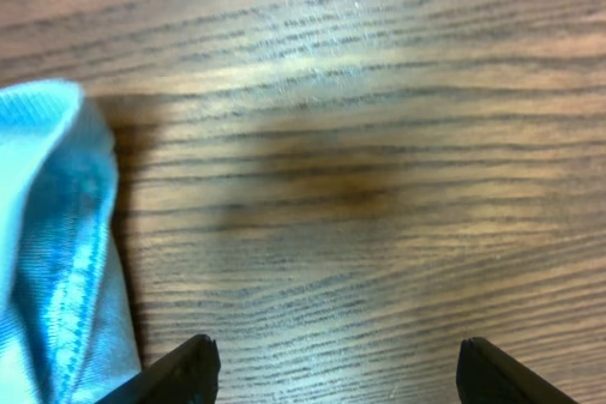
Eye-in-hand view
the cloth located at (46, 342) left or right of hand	Left
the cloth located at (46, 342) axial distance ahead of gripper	17 millimetres
